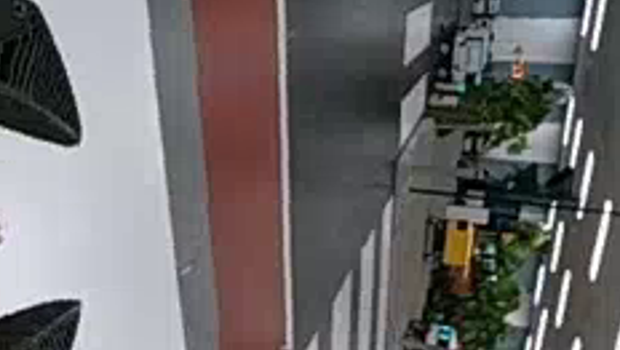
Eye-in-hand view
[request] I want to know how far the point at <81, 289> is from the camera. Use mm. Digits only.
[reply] 413
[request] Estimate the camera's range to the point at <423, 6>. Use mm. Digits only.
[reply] 7315
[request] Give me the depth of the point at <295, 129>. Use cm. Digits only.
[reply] 345
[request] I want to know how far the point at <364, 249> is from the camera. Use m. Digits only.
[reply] 5.51
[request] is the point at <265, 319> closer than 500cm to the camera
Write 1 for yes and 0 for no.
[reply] 1
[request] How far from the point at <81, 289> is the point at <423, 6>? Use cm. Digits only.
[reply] 738
